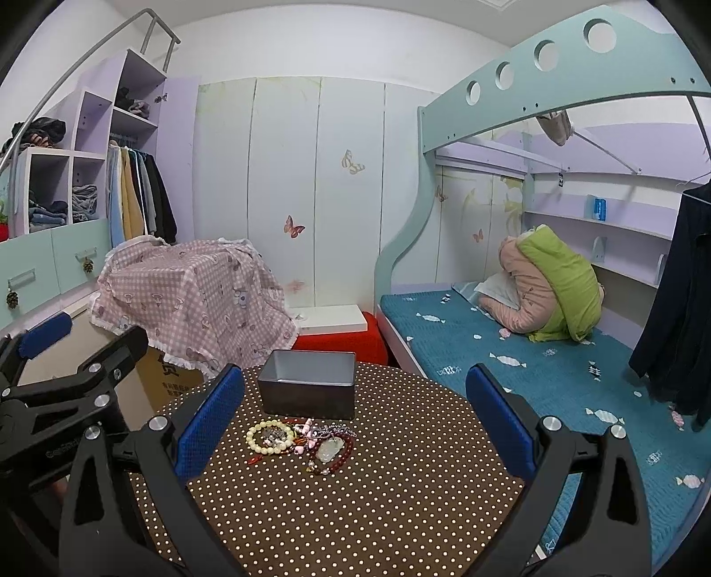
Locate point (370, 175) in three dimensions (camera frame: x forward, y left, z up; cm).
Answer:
(152.9, -9.2, 67.0)

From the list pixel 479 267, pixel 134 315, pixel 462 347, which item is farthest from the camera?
pixel 479 267

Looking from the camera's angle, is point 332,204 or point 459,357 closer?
point 459,357

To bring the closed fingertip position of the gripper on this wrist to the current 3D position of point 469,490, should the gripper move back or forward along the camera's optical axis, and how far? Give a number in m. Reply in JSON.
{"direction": "forward", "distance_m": 0.111}

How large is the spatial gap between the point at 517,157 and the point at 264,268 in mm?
1872

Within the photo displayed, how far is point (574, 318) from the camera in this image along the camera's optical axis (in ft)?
3.273

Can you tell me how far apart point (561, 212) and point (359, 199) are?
1.359 meters

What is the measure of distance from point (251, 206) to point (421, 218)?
1.028m

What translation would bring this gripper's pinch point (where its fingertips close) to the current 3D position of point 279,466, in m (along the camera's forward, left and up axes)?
(0.158, 0.097, -0.190)

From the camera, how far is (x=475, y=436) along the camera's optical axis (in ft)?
1.070

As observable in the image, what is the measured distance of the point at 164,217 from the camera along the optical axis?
1188 millimetres

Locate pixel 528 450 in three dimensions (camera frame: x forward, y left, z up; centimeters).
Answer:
(6.1, -5.3, -5.0)

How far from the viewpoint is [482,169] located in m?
1.598

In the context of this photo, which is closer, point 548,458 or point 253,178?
point 548,458

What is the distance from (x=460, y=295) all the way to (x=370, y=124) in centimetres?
122.5

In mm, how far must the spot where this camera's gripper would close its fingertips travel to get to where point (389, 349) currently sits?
1468

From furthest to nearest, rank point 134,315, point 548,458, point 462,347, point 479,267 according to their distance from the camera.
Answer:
1. point 479,267
2. point 462,347
3. point 134,315
4. point 548,458

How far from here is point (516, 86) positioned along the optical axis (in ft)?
2.025

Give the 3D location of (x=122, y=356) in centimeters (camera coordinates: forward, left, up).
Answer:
(9.5, 11.4, -3.3)

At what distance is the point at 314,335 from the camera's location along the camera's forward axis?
4.604ft

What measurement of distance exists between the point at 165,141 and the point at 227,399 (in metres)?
1.741

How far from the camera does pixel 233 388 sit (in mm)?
103

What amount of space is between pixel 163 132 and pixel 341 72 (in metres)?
1.132

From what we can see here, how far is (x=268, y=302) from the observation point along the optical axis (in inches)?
54.91

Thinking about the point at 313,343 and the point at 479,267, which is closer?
the point at 313,343

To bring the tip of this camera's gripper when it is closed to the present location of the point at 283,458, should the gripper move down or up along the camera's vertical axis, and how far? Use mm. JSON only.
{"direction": "down", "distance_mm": 185}

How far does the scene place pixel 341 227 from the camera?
1.596m
